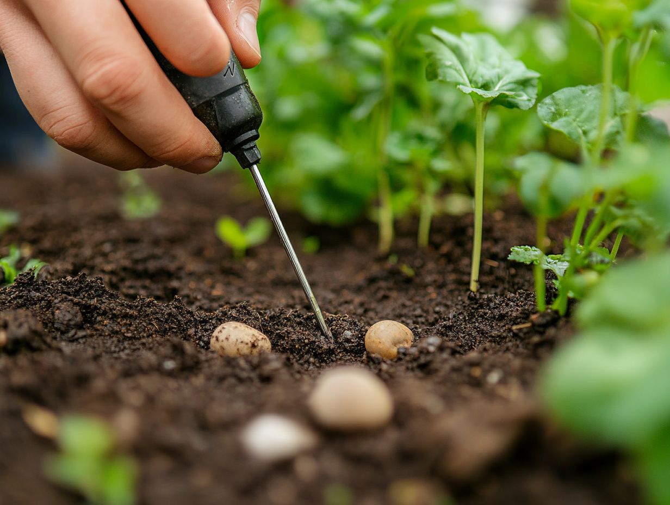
Determine the physical width of the seed in soil located at (350, 400). Use inches.
Answer:
Around 0.8 inches across.
How long is the plant stem located at (478, 191) in reality, in inches?
Answer:
Probably 2.5 inches.
Give the true size of the young sprout located at (485, 92) along its longest axis. Use inches.
Answer:
That's around 3.3 inches.
Would a 2.5 inches slot accommodate the young sprout located at (485, 92) widthwise? (Y/N)
Answer:
Y
Tell me how wide the thin metal shaft is. Use inches.
Answer:
That'd be about 0.1 inches.
